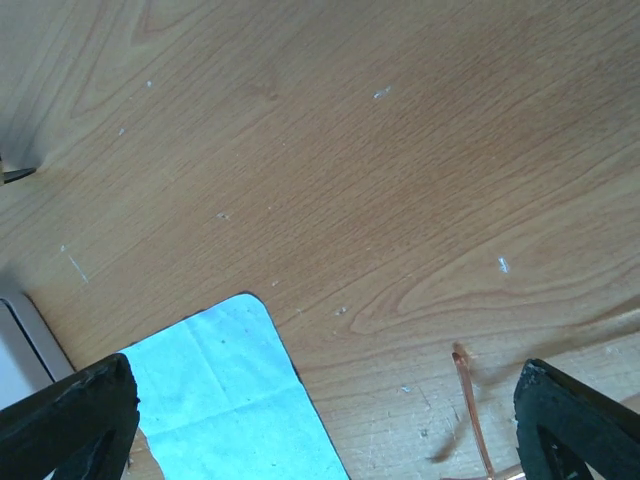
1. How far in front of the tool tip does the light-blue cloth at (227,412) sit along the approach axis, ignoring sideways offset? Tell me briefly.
3.6 in forward.
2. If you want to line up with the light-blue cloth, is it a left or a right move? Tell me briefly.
Left, no doubt.
